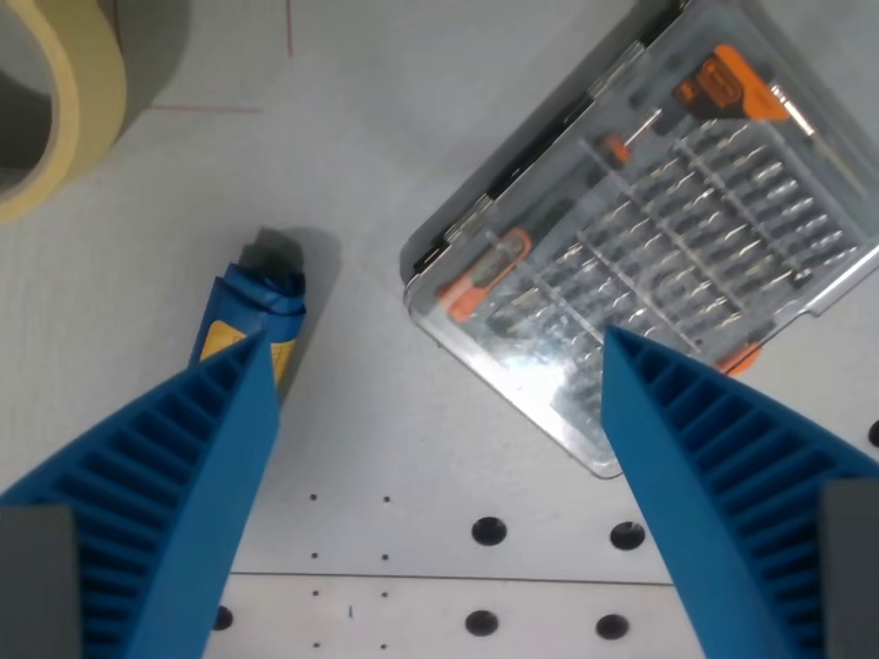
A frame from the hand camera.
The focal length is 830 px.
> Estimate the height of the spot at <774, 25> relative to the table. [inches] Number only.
0.0
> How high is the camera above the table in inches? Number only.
13.2
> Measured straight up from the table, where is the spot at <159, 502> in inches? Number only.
9.7
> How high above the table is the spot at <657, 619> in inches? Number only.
0.0
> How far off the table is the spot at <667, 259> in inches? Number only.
0.7
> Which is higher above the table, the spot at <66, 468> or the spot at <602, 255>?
spot at <66, 468>
